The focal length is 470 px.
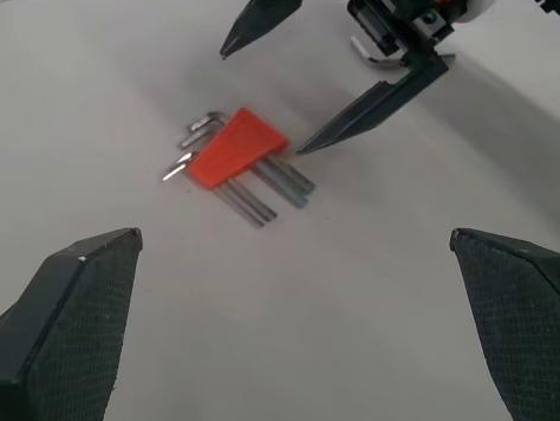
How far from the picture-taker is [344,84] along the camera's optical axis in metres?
0.273

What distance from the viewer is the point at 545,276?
2.93 inches

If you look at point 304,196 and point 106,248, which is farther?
point 304,196

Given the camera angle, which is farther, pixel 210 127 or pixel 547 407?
pixel 210 127

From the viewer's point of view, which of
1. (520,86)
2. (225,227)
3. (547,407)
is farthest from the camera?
(520,86)

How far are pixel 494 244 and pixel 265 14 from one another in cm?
18.3

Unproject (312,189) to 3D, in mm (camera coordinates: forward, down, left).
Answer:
(224, -10, -16)

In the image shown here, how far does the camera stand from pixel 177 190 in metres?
0.209

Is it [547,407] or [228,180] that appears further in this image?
[228,180]

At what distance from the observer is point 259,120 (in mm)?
236

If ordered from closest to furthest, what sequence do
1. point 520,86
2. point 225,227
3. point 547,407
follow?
point 547,407 → point 225,227 → point 520,86

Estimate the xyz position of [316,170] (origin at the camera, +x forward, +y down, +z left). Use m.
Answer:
(0.231, -0.019, -0.018)

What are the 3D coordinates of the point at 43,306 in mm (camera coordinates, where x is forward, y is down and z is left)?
(64, 14, 33)

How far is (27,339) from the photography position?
0.195 ft

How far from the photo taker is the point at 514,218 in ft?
0.786

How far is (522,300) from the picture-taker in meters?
0.080

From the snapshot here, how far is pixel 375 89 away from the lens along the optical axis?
216 mm

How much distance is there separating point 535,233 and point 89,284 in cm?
22.7

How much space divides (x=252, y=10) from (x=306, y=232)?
0.113 metres

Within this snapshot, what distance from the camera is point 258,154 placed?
0.226 meters

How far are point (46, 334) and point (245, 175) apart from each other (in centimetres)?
16.6

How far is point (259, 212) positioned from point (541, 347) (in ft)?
0.481

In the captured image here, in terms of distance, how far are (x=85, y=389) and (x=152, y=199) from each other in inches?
5.47
